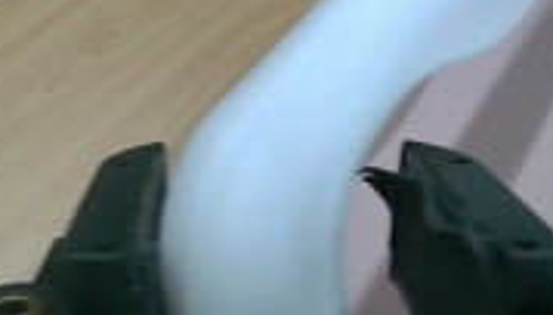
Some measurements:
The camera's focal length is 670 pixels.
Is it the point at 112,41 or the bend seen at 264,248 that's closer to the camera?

the bend seen at 264,248

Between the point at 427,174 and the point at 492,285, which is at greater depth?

the point at 427,174

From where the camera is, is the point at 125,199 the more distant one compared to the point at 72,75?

no

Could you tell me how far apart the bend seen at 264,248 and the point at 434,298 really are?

about 24 millimeters

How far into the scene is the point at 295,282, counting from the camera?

about 90 millimeters

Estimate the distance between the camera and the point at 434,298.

about 90 millimeters

